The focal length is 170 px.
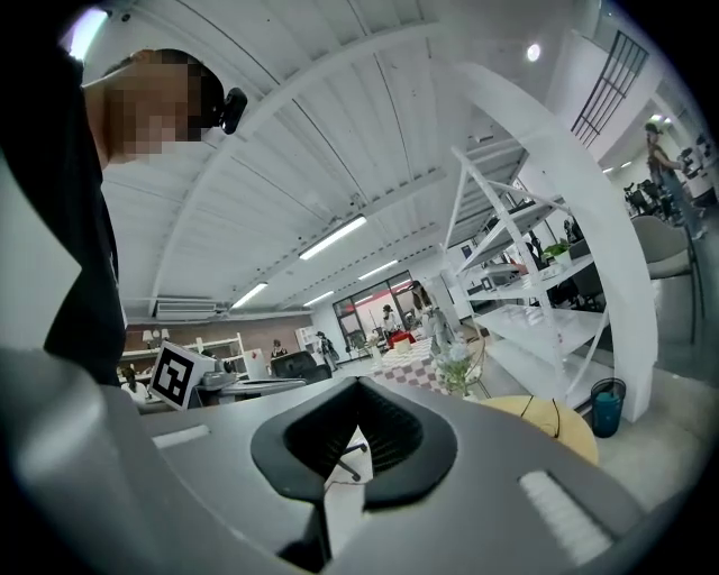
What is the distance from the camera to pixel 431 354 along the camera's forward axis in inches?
56.01

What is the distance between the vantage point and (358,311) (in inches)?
178.33

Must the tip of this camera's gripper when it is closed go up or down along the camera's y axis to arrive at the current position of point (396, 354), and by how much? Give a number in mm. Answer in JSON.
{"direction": "down", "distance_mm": 649}

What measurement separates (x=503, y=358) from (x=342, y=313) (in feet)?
12.096

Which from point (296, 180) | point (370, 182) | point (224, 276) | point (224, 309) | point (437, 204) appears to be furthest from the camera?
point (224, 309)

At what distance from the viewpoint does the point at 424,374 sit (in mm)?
1274

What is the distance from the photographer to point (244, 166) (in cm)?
122.1

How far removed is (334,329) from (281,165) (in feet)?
12.658

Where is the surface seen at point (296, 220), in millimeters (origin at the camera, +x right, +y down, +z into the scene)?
(-899, -1043, 2261)

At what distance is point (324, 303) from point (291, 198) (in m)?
3.193

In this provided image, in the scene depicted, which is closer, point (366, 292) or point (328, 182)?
point (328, 182)

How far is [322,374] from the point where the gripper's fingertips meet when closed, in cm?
122.6

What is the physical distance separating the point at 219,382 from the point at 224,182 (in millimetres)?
2009

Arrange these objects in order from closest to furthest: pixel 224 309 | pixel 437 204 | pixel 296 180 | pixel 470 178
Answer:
pixel 470 178 < pixel 296 180 < pixel 437 204 < pixel 224 309

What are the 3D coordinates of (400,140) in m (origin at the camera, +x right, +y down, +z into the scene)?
(0.478, -1.730, 1.523)

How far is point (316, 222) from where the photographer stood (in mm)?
2490

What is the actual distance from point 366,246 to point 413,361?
3.030m

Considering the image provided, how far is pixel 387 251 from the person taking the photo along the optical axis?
437.2 centimetres

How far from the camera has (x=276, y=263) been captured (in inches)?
123.13

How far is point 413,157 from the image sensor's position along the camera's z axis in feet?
5.919

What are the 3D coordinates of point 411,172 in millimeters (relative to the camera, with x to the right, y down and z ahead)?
(756, -1712, 2058)

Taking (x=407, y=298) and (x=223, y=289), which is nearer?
(x=223, y=289)

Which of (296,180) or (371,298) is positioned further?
(371,298)

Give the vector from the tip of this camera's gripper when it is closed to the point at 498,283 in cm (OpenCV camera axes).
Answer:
(144.4, -15.0, 135.3)

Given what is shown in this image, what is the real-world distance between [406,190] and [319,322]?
3812 millimetres

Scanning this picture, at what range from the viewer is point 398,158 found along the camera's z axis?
1.773 metres

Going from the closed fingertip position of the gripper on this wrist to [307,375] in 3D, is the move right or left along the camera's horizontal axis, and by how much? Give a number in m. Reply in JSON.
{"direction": "left", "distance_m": 0.355}
